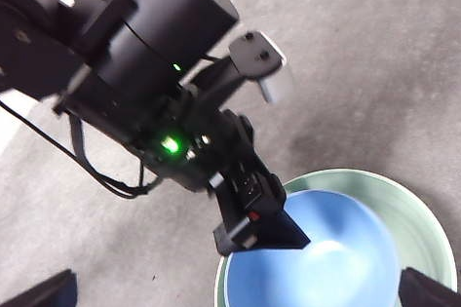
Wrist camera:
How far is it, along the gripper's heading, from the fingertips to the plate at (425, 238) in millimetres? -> 199
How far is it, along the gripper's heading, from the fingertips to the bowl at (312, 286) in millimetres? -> 214
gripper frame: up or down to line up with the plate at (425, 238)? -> down
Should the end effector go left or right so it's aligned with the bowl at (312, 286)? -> right
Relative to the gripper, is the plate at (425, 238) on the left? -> no
